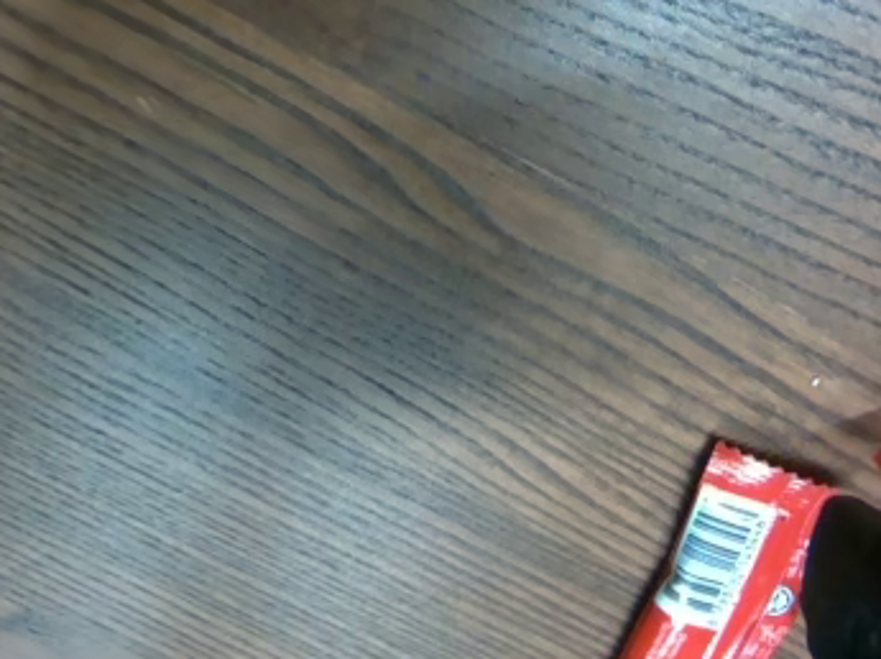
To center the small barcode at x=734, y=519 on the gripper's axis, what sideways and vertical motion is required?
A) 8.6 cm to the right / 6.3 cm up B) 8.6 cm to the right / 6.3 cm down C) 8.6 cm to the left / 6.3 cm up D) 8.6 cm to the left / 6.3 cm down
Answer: B
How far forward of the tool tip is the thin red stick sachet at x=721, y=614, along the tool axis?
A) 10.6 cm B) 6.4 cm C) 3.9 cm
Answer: B
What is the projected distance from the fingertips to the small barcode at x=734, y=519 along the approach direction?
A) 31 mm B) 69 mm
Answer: B
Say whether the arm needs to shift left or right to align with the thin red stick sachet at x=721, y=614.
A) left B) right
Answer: B
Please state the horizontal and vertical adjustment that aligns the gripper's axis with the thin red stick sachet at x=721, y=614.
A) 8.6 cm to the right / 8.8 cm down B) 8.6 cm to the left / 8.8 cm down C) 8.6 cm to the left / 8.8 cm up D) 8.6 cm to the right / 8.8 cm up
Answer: A
